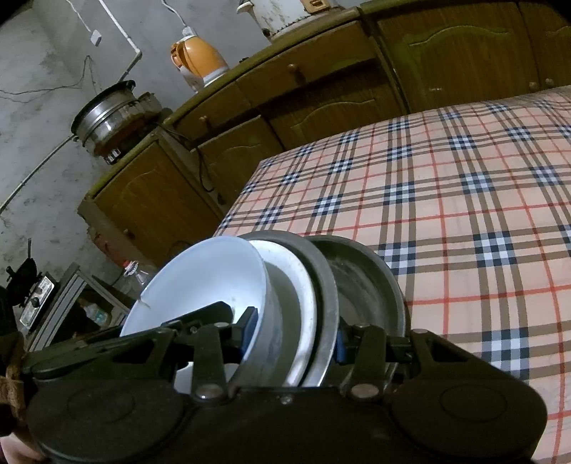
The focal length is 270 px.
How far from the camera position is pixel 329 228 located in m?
0.327

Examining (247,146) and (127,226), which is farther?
(127,226)

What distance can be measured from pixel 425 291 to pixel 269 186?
0.362 metres

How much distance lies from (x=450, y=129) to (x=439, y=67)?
0.251 meters

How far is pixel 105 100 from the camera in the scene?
737 millimetres

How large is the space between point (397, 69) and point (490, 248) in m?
0.506

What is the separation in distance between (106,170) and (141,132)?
3.804 ft

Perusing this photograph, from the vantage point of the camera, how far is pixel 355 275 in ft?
0.771

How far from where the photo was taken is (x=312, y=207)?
37.6 centimetres

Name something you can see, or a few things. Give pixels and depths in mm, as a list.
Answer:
- white round bowl [200,278]: 177 mm
- dull grey metal plate [327,286]: 128 mm

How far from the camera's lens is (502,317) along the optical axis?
0.149 meters

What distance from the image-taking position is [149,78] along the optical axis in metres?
1.201

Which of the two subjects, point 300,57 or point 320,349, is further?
point 300,57

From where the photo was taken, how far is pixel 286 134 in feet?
2.419

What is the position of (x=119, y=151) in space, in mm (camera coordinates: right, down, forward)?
(-681, -400, 873)

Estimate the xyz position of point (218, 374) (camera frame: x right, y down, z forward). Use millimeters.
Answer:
(-18, 32, 63)

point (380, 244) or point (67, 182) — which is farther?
point (67, 182)

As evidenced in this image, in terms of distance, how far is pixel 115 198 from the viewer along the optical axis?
2.981 feet
